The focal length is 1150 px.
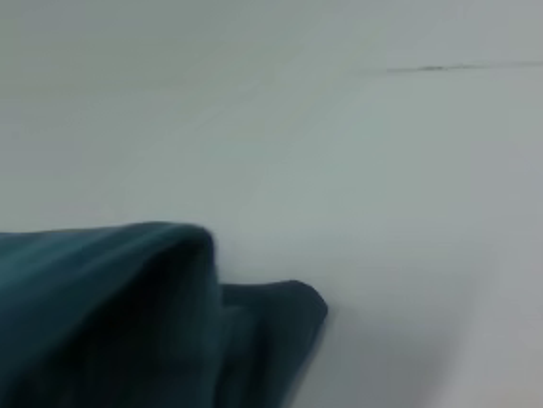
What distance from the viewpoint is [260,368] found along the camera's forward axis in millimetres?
352

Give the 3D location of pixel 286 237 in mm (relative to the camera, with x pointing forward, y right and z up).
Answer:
(394, 5, -11)

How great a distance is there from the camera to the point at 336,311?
1.186ft

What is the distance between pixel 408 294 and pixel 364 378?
0.032 m

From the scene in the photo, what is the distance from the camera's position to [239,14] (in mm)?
517

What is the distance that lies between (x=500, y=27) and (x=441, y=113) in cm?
4.8

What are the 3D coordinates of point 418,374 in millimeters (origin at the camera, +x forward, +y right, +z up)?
(333, 40, -47)

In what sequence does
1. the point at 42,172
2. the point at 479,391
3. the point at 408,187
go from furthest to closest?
the point at 42,172, the point at 408,187, the point at 479,391

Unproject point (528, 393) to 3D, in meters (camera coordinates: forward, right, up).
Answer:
(0.316, 0.066, -0.049)

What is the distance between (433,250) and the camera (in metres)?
0.365

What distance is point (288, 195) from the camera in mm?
410

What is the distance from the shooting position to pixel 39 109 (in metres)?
0.521

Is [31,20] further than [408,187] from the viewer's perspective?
Yes

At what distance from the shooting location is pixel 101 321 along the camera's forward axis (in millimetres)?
359

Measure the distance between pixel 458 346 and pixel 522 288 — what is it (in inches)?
1.01

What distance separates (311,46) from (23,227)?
0.455 ft

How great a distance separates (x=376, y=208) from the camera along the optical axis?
388 mm

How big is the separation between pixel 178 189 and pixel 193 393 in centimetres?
11.1

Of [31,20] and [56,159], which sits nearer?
[56,159]

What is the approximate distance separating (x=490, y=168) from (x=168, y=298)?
11.3 cm

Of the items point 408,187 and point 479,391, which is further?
point 408,187

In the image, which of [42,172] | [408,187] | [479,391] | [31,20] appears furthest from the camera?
[31,20]

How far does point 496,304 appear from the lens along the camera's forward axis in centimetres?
34.1
